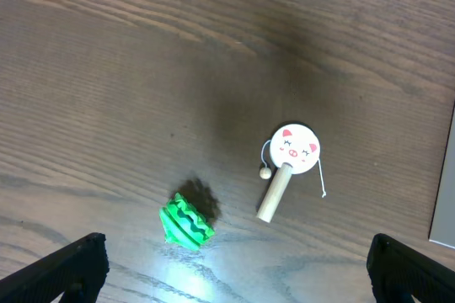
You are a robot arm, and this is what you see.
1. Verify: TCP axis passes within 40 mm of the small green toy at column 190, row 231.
no
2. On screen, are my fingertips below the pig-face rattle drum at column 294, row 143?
yes
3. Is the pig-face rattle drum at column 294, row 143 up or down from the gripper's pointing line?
down
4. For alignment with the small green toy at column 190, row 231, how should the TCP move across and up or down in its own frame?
left: 36 mm, down: 88 mm
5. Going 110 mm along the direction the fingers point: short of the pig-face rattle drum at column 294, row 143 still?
yes
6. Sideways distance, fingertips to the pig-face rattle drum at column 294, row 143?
right: 61 mm
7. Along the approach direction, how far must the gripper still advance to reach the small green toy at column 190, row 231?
105 mm
